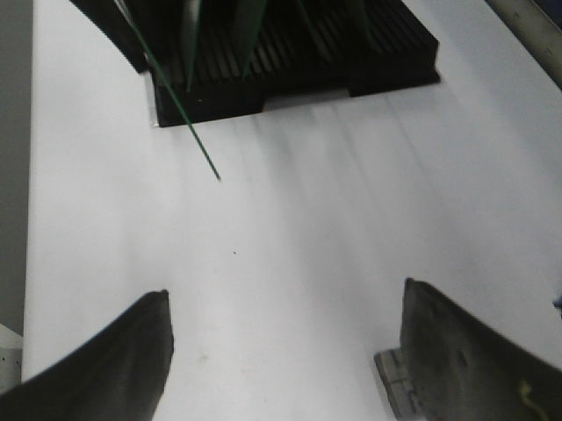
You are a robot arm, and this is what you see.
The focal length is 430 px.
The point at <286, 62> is 3.4 cm above the tabletop.
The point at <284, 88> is 1.7 cm above the tabletop.
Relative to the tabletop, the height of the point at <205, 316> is 0.0 cm.
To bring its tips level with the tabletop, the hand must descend 17.6 cm.
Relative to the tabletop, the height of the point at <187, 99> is 2.2 cm.
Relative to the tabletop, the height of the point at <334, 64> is 3.2 cm.
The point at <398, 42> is 3.5 cm above the tabletop.
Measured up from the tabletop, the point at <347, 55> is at 3.4 cm.
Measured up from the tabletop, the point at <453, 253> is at 0.0 cm.
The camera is 29.1 cm above the tabletop.
